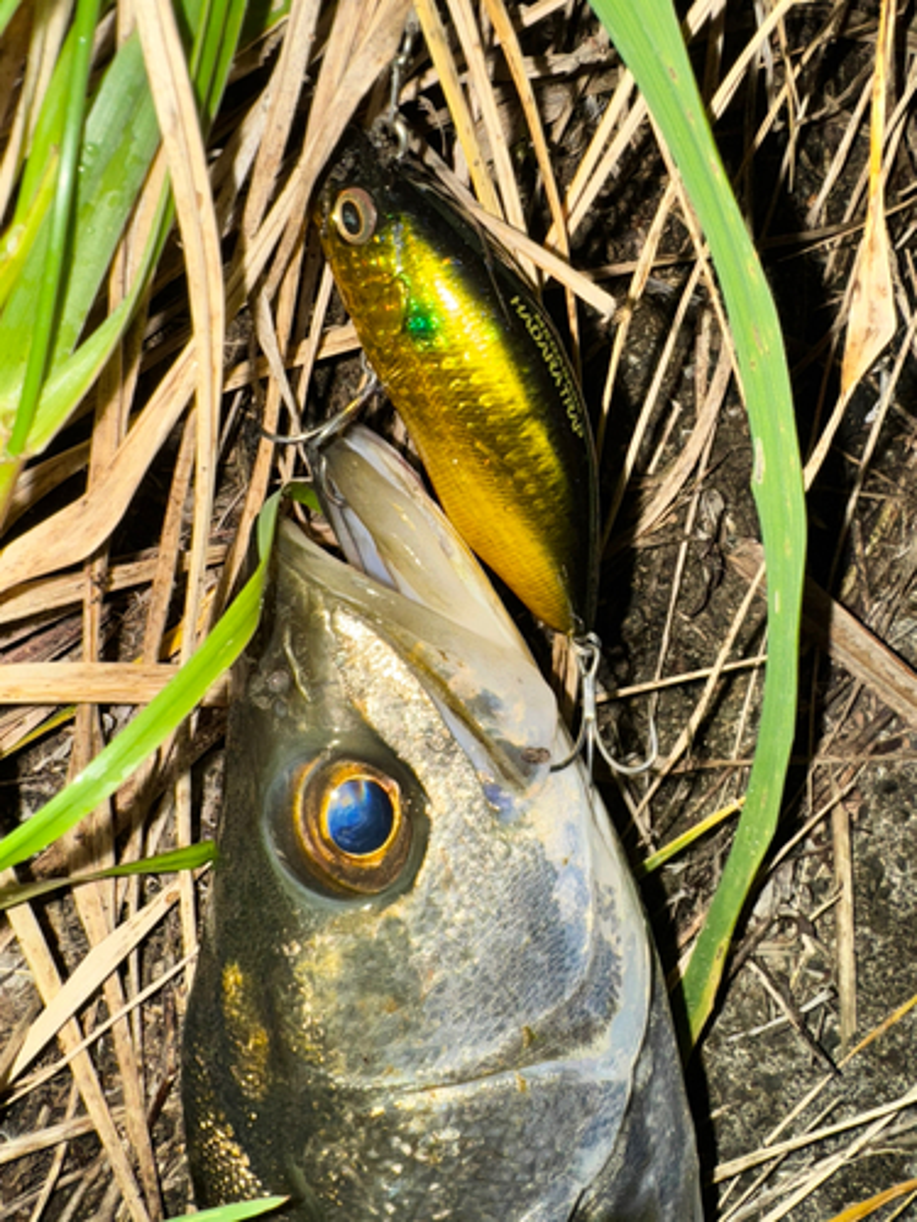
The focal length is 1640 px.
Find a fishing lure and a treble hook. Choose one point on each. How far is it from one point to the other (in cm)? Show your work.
Fishing lure: at (470, 380), depth ≈ 20.4 cm
Treble hook: at (592, 719), depth ≈ 21.6 cm
Offset in the image plane ≈ 4.6 cm
Depth offset = 21.6 - 20.4 = 1.2 cm
Straight-line distance = √(offset in the image plane² + depth offset²) = √(4.6² + 1.2²) = 4.8 cm
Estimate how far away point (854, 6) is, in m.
0.270
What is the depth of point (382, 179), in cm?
20.4
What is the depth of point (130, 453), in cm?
22.4
